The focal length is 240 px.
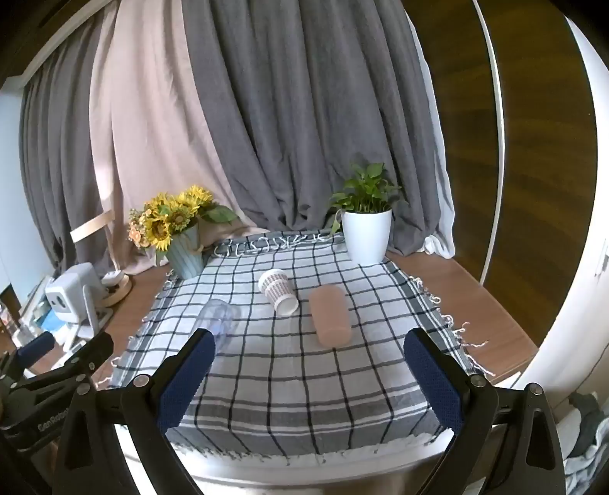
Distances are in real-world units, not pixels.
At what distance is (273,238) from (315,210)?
6.84 inches

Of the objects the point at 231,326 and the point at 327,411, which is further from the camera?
the point at 231,326

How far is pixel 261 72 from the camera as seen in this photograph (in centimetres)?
55.4

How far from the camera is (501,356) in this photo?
296 millimetres

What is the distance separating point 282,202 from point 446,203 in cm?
52.2

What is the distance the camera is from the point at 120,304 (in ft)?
1.96

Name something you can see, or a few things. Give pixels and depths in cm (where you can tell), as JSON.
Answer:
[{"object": "paper cup", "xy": [279, 291], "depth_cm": 49.4}, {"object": "clear cup", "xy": [221, 318]}, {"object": "pink cup", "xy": [331, 316], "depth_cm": 40.4}]

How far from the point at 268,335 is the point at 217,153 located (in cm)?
61.5

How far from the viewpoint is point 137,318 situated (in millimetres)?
527

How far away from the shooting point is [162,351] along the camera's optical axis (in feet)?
1.36

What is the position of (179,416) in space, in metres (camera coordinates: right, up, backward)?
(-0.050, -0.065, -0.066)

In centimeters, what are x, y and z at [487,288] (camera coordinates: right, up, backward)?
(46.6, -9.6, -46.8)

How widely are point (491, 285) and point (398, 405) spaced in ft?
1.31

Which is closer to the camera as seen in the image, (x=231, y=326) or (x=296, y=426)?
(x=296, y=426)

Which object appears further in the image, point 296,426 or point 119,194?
point 119,194

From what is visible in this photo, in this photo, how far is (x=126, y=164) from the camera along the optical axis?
61.6 cm

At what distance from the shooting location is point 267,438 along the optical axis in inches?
10.46

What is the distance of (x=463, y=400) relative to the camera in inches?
2.03
